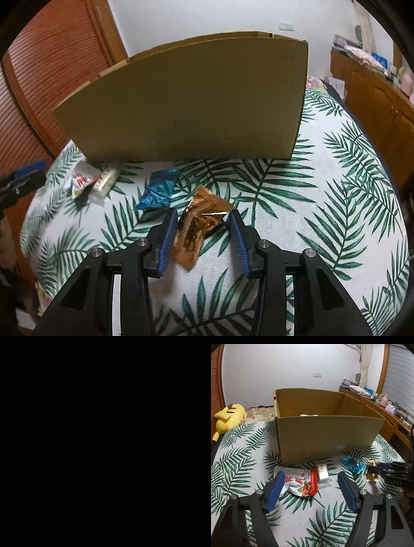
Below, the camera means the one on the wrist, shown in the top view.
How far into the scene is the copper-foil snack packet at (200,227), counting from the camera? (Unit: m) Approximately 0.116 m.
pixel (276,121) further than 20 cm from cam No
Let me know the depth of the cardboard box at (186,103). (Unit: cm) It's 12.3 cm away.
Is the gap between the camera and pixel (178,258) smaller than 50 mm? No
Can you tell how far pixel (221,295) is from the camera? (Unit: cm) I'd estimate 9.2 cm.
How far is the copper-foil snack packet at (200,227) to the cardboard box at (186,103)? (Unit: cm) It comes to 10.0 cm.
